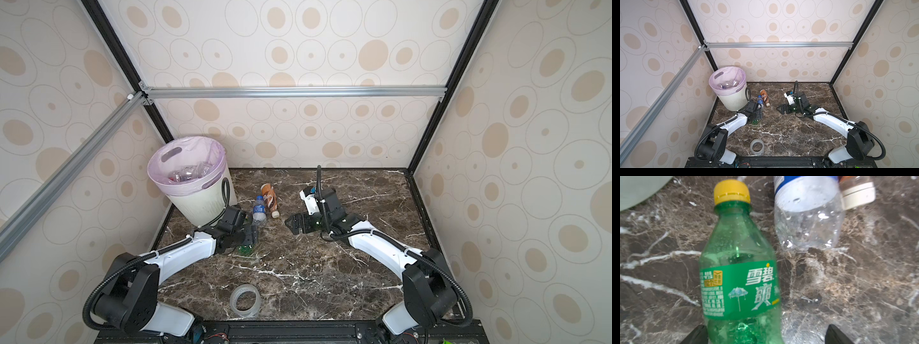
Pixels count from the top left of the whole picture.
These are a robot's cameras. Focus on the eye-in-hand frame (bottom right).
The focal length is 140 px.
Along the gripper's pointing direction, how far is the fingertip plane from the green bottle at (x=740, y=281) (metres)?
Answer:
0.009 m in the pointing direction.
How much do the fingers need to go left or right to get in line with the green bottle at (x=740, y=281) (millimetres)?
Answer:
Something like 15 mm to the left.
